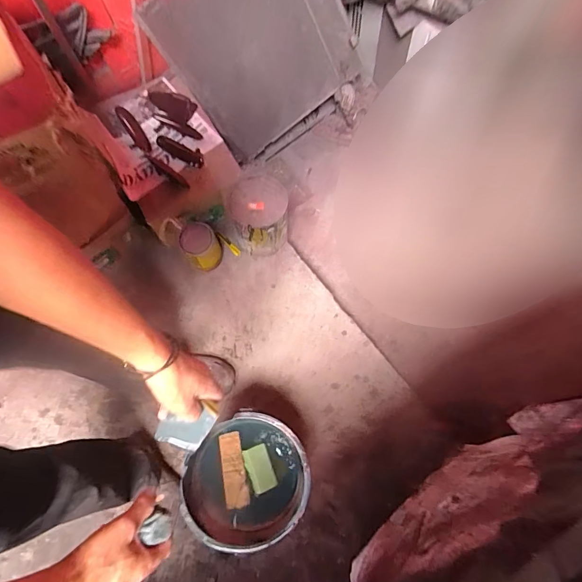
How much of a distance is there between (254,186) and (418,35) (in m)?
0.595

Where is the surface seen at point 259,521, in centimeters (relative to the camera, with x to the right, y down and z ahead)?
(-6.8, 49.8, 82.0)

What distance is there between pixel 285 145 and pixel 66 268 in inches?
45.42

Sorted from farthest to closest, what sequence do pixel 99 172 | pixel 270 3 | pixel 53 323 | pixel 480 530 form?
pixel 270 3, pixel 99 172, pixel 480 530, pixel 53 323

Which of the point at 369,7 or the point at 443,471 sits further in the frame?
the point at 369,7

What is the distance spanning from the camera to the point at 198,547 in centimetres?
92.8

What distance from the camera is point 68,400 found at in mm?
1046

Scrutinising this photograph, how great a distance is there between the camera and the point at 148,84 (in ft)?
3.624

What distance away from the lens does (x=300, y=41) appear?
3.604ft

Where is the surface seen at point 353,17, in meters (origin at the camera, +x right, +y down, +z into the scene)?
(0.179, -0.779, 1.077)

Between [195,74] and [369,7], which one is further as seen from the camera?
[195,74]

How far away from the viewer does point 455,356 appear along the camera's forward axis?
104.7 centimetres

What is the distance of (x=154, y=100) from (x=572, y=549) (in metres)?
1.269

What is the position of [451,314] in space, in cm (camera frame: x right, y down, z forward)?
(46.6, 6.9, 109.9)

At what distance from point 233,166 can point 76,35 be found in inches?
20.14

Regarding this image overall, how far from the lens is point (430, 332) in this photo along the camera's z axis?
1073mm

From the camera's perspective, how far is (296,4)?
104.3cm

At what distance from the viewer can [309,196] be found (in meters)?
1.295

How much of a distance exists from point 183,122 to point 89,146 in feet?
1.085

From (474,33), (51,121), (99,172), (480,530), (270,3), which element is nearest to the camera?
(480,530)

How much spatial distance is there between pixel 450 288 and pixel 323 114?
744 millimetres

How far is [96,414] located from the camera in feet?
3.404

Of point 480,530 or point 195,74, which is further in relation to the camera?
point 195,74
